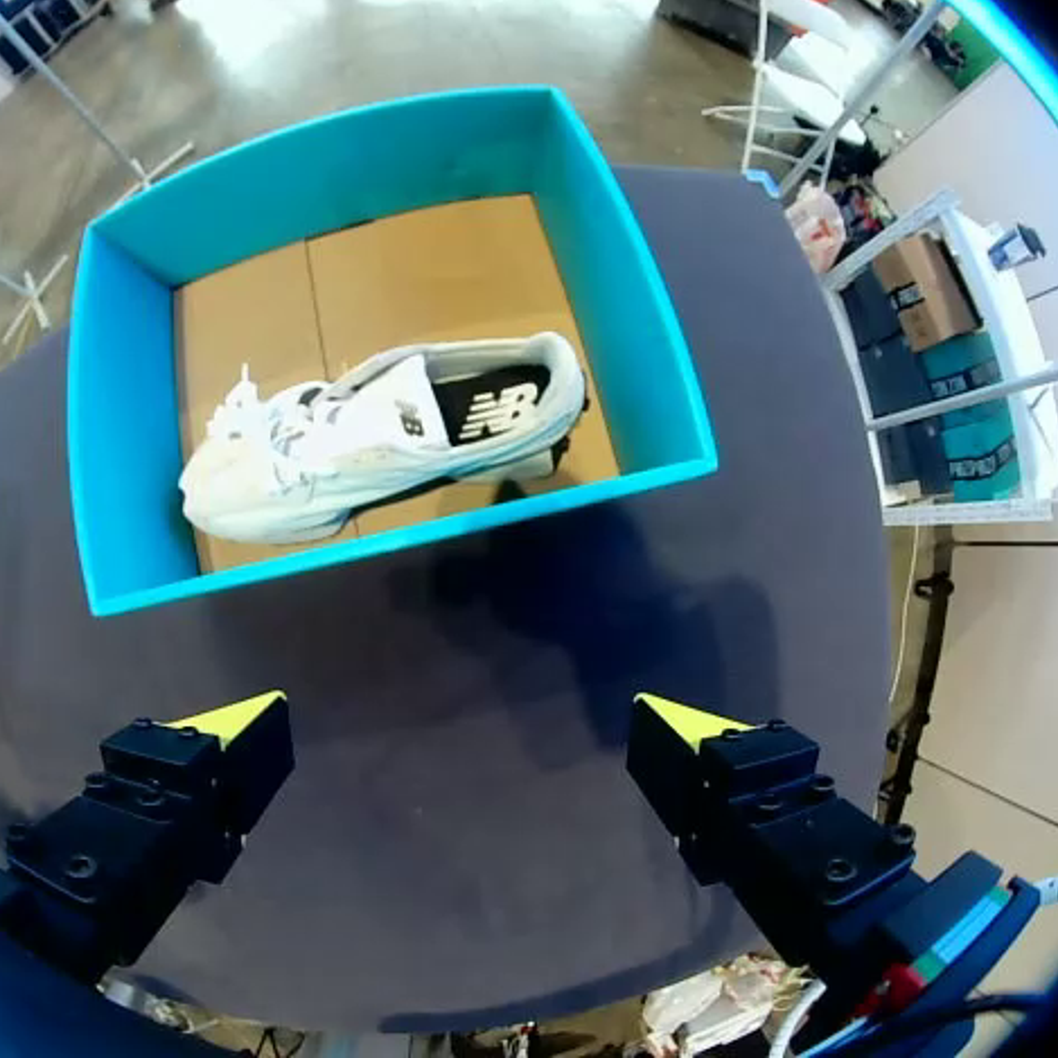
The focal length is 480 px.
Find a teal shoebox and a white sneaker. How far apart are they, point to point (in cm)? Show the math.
Teal shoebox: pixel (323, 177), depth ≈ 28.4 cm
White sneaker: pixel (283, 470), depth ≈ 26.9 cm
Offset in the image plane ≈ 24.0 cm
Depth offset = 28.4 - 26.9 = 1.5 cm
Straight-line distance = √(offset in the image plane² + depth offset²) = √(24.0² + 1.5²) = 24.0 cm
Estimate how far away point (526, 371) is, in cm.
31.1
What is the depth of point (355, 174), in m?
0.292
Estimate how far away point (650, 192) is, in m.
0.365
